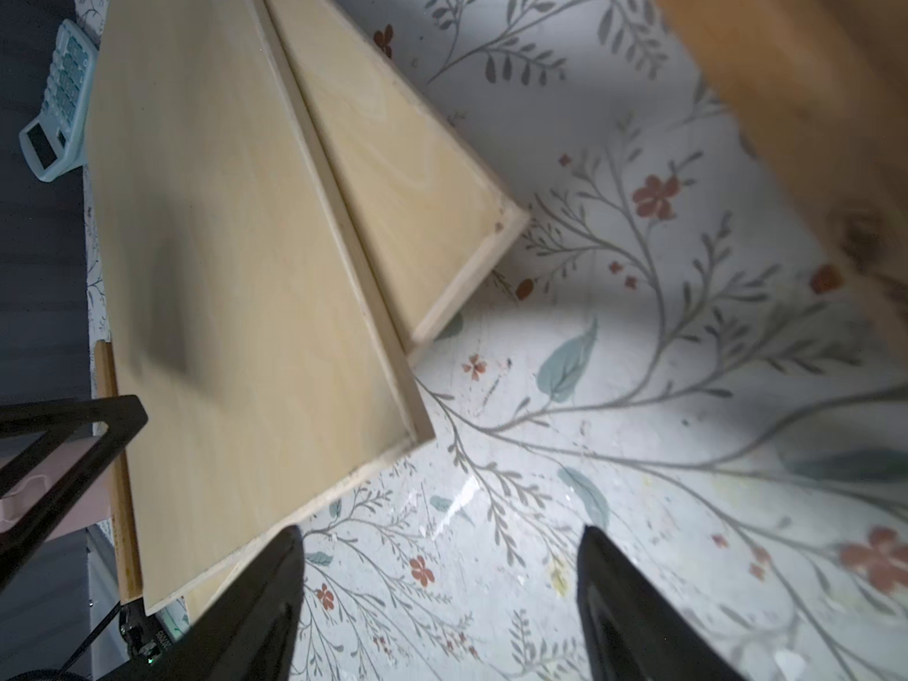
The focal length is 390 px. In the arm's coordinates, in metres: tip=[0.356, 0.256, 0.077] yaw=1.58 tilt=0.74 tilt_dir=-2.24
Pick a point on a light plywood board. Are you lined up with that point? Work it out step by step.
Light plywood board: pixel (260, 355)
Where the gripper would land if it went straight down: (548, 466)
Gap right in the image ≈ -0.096 m
Gap up in the image ≈ 0.038 m
Image right, in the arm's axes = (cos(yaw), sin(yaw)) = (cos(1.58), sin(1.58)) = (-0.009, 1.000)
Image up, in the arm's axes = (-sin(yaw), cos(yaw)) = (-1.000, -0.009)
Move = gap right × image right + gap up × image up = -0.096 × (-0.009, 1.000) + 0.038 × (-1.000, -0.009) = (-0.037, -0.096) m
Goal = tip + move = (0.356, 0.256) + (-0.037, -0.096) = (0.319, 0.160) m
Distance to move = √((-0.037)² + (-0.096)²) = 0.103 m
Lined up (within 0.02 m)? 0.103 ≥ 0.02, so no
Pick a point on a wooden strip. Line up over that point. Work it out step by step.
Wooden strip: pixel (129, 571)
Where the gripper would land if it went straight down: (548, 466)
Gap right in the image ≈ -0.271 m
Gap up in the image ≈ -0.111 m
Image right, in the arm's axes = (cos(yaw), sin(yaw)) = (cos(1.58), sin(1.58)) = (-0.009, 1.000)
Image up, in the arm's axes = (-sin(yaw), cos(yaw)) = (-1.000, -0.009)
Move = gap right × image right + gap up × image up = -0.271 × (-0.009, 1.000) + (-0.111) × (-1.000, -0.009) = (0.113, -0.270) m
Goal = tip + move = (0.356, 0.256) + (0.113, -0.270) = (0.469, -0.014) m
Distance to move = √(0.113² + (-0.270)²) = 0.293 m
Lined up already (within 0.02 m)? 0.293 ≥ 0.02, so no
